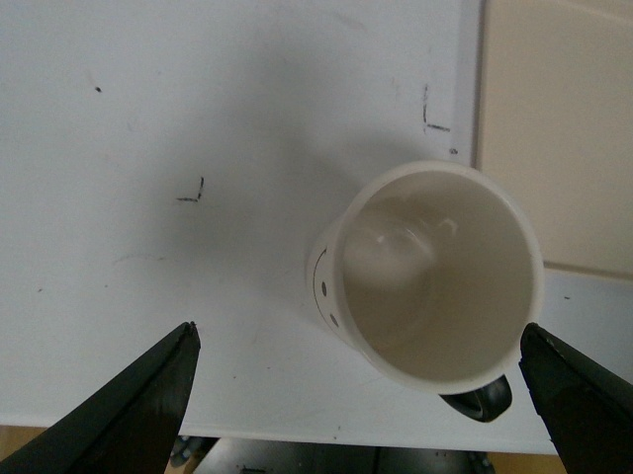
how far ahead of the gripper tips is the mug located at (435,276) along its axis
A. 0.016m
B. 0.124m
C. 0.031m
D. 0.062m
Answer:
B
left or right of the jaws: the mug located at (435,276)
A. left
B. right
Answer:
B
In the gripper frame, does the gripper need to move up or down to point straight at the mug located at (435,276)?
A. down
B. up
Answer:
A
